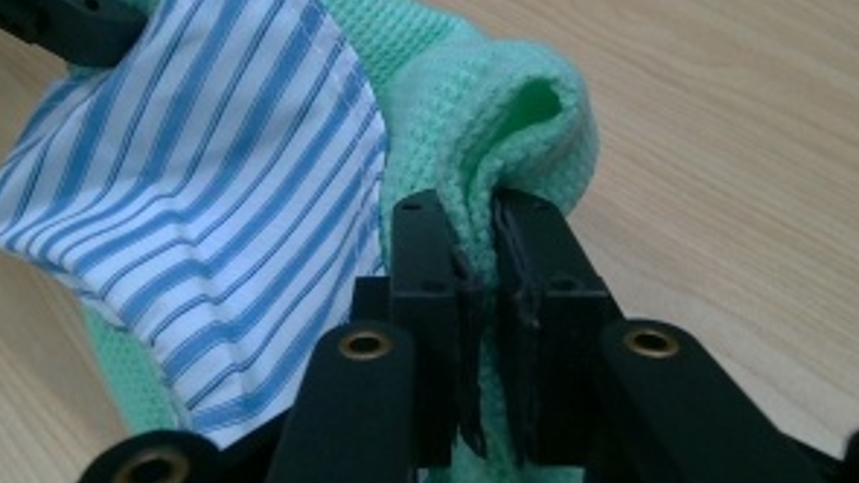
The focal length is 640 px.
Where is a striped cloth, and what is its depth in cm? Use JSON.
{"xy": [184, 190], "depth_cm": 13.6}
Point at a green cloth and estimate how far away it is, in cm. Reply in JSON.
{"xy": [481, 100], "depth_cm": 9.9}
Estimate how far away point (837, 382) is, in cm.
16.8
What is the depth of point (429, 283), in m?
0.077
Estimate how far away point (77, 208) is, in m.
0.126
